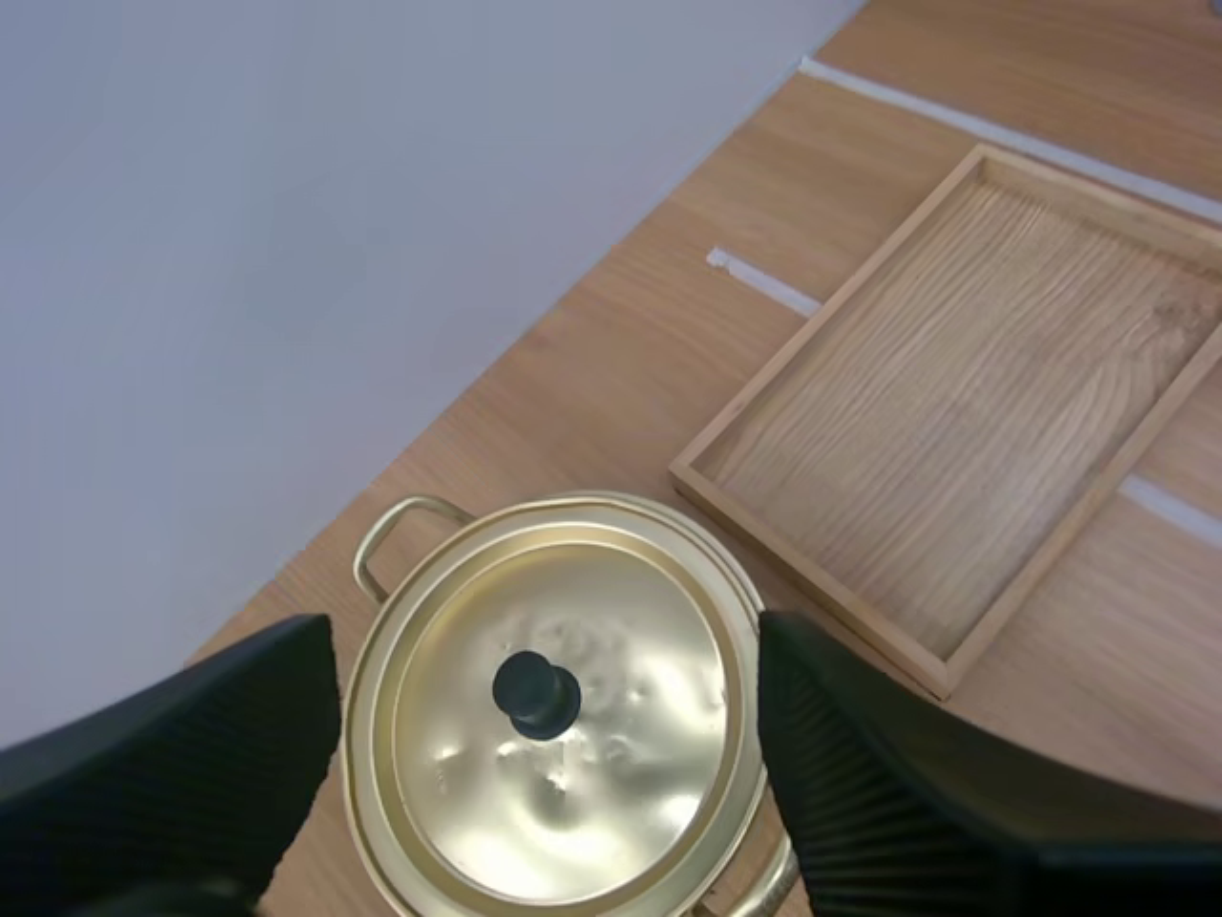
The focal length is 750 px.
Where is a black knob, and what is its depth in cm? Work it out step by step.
Location: (537, 692)
Edges: (504, 662), (568, 725)
Span in the image = sqrt((568 - 504)^2 + (725 - 662)^2) = 90 px
Real span ≈ 3.3 cm
Distance = focal length * real span / span in the image = 750 * 3.3 / 90 = 27.5 cm
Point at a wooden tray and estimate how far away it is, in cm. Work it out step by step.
Location: (940, 430)
Edges: (850, 280), (1110, 491)
Span in the image = sqrt((1110 - 850)^2 + (491 - 280)^2) = 335 px
Real span ≈ 15.8 cm
Distance = focal length * real span / span in the image = 750 * 15.8 / 335 = 35.4 cm
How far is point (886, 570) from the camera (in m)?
0.336
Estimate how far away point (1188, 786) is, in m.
0.280
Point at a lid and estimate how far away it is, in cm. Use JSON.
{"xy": [554, 749], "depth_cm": 26.8}
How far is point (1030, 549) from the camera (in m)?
0.325
